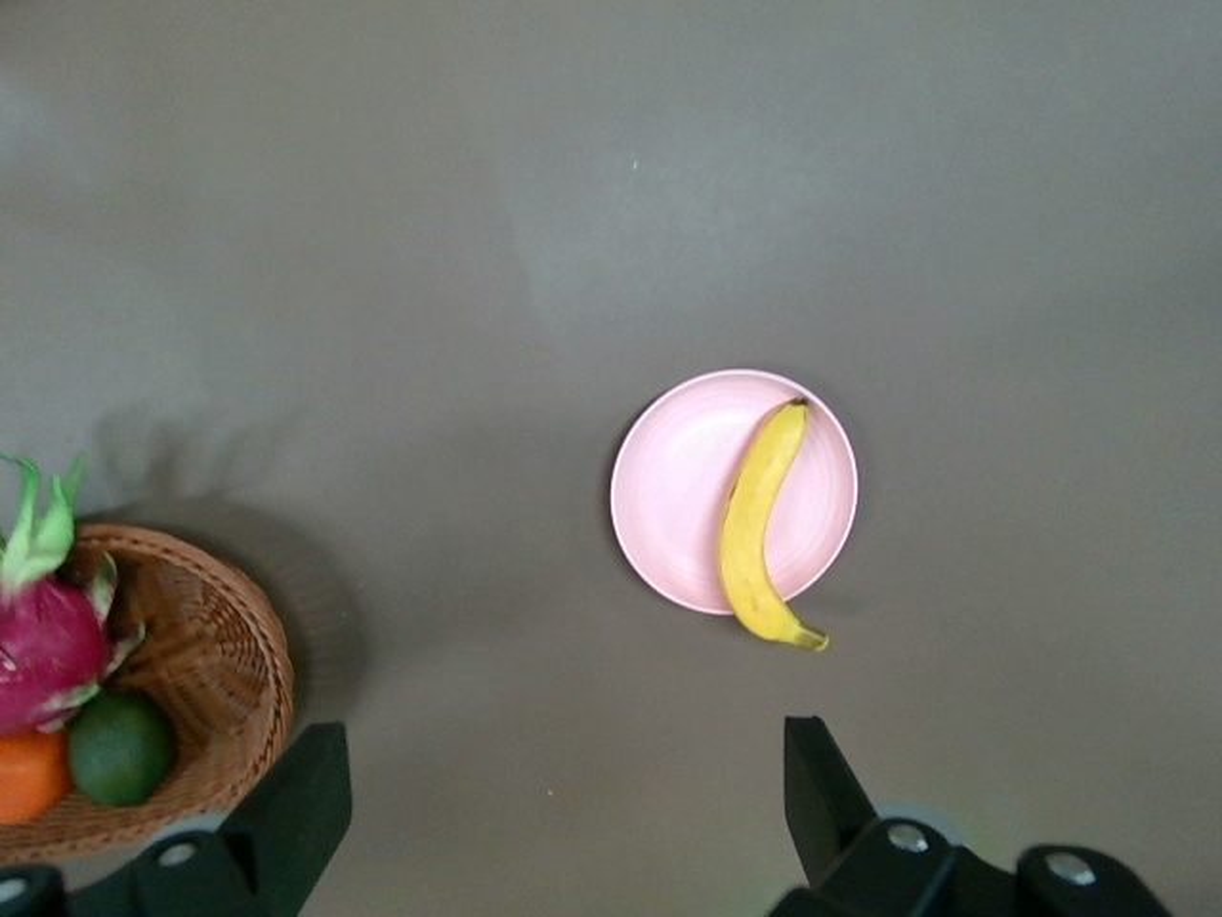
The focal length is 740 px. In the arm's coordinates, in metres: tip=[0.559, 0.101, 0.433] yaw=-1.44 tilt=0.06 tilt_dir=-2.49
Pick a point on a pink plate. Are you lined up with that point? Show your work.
Pink plate: pixel (680, 453)
Spot straight below the gripper: (579, 444)
Error right in the picture ≈ 0.081 m
Error up in the picture ≈ -0.009 m
Picture right, in the arm's axes = (cos(yaw), sin(yaw)) = (cos(-1.44), sin(-1.44)) = (0.130, -0.991)
Picture up, in the arm's axes = (-sin(yaw), cos(yaw)) = (0.991, 0.130)
Move = error right × picture right + error up × picture up = 0.081 × (0.130, -0.991) + (-0.009) × (0.991, 0.130) = (0.002, -0.081) m
New position = tip + move = (0.559, 0.101) + (0.002, -0.081) = (0.561, 0.020) m
Length of the move = √(0.002² + (-0.081)²) = 0.081 m
Lined up (within 0.02 m)? 0.081 ≥ 0.02, so no
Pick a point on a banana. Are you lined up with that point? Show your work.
Banana: pixel (757, 602)
Spot straight below the gripper: (579, 444)
Error right in the picture ≈ 0.134 m
Error up in the picture ≈ -0.117 m
Picture right, in the arm's axes = (cos(yaw), sin(yaw)) = (cos(-1.44), sin(-1.44)) = (0.130, -0.991)
Picture up, in the arm's axes = (-sin(yaw), cos(yaw)) = (0.991, 0.130)
Move = error right × picture right + error up × picture up = 0.134 × (0.130, -0.991) + (-0.117) × (0.991, 0.130) = (-0.099, -0.148) m
New position = tip + move = (0.559, 0.101) + (-0.099, -0.148) = (0.460, -0.047) m
Length of the move = √((-0.099)² + (-0.148)²) = 0.178 m
Lined up (within 0.02 m)? 0.178 ≥ 0.02, so no
